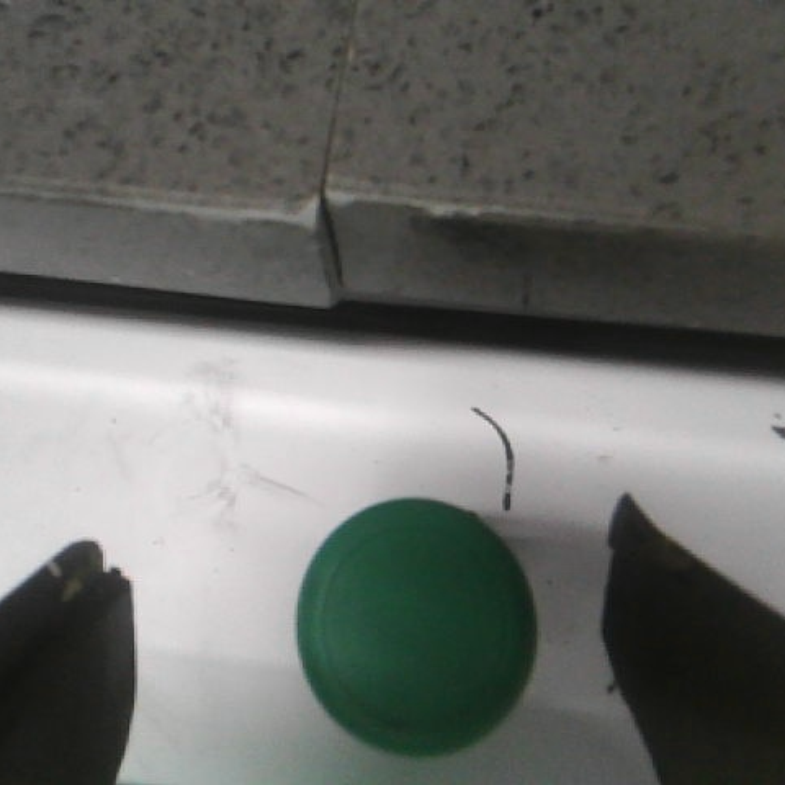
If the dark scuff and the green cap seen at (419, 625) were towed in a line straight toward the camera, would the green cap seen at (419, 625) be in front? -> yes
If this were one lens of a stereo pair, which would show the smaller disparity between left and right images: the green cap seen at (419, 625) or the dark scuff? -> the dark scuff
Suppose you tipped the photo onto its side so its top edge faced right. Which of the green cap seen at (419, 625) or the dark scuff would sit nearer the right edge? -> the dark scuff
